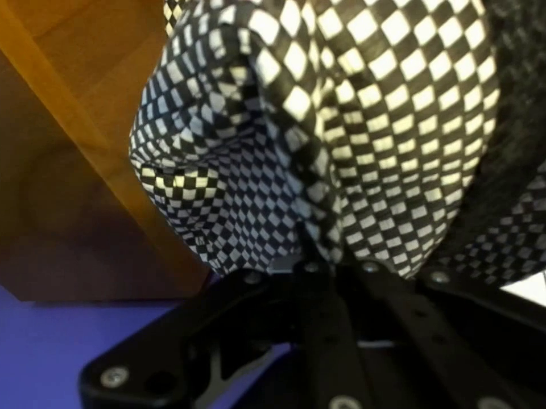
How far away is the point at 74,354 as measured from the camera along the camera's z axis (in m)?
0.532

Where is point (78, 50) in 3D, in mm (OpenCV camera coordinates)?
(-178, -141, 369)

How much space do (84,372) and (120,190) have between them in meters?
0.343

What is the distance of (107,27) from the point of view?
0.401 meters

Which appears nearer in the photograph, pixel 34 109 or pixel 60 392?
pixel 34 109

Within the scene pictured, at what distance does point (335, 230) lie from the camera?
0.442 feet

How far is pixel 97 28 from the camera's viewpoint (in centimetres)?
38.9

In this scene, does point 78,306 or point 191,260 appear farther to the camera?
point 78,306

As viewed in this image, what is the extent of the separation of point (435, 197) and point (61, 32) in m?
0.350

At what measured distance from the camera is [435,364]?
0.083 m

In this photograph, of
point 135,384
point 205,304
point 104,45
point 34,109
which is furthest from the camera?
point 104,45

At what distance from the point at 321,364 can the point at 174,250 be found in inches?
16.12

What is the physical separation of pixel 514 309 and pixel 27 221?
50.9cm

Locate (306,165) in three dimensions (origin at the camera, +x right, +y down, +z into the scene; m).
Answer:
(0.009, -0.011, 0.116)

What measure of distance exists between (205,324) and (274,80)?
0.202ft

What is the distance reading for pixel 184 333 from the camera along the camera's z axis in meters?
0.096

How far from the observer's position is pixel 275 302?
0.122 metres

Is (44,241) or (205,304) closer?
(205,304)

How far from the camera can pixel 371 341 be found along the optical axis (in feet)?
0.373

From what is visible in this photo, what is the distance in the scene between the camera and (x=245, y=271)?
0.405 feet

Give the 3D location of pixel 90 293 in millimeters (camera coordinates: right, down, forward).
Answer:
(-256, 125, 566)

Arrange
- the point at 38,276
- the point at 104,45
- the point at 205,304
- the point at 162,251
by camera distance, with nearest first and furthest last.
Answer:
1. the point at 205,304
2. the point at 104,45
3. the point at 162,251
4. the point at 38,276

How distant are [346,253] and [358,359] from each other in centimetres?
6.1
